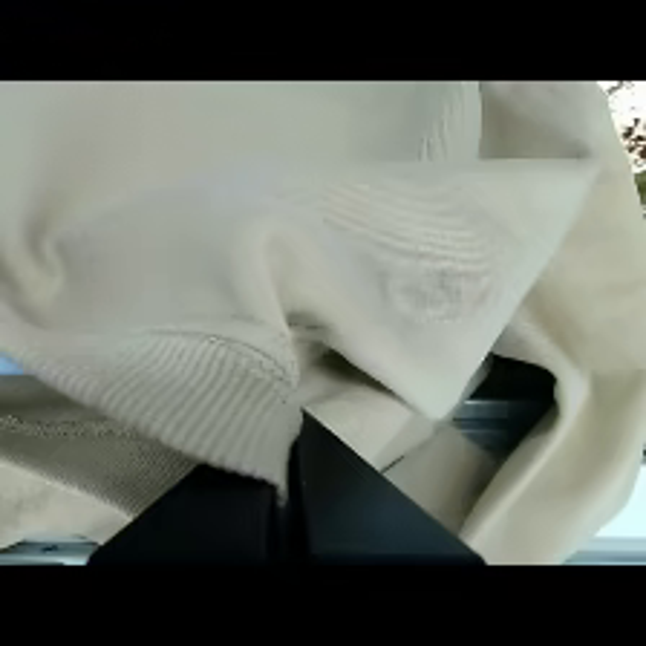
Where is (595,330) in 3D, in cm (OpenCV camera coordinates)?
(20.1, -1.8, 42.4)

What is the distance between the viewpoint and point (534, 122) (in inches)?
15.56

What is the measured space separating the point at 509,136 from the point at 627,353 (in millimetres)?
155

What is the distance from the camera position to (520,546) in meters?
0.42

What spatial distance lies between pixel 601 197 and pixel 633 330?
0.09 metres

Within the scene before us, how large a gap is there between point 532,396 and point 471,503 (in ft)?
0.28

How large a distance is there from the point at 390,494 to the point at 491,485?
0.917 feet

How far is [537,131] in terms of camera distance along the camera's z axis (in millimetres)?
397

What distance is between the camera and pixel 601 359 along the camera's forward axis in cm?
42.7

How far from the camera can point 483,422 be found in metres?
0.47

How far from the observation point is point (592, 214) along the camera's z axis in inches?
16.11

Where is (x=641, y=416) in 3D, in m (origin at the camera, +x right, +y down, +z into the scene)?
(0.231, 0.038, 0.425)

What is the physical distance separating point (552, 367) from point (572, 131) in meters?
0.14

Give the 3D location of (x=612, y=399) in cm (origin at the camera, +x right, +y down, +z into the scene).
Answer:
(21.5, 2.7, 43.0)

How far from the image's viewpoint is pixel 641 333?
0.41 m

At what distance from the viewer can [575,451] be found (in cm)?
42.7

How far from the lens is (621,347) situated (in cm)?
42.1

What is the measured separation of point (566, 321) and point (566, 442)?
3.06 inches
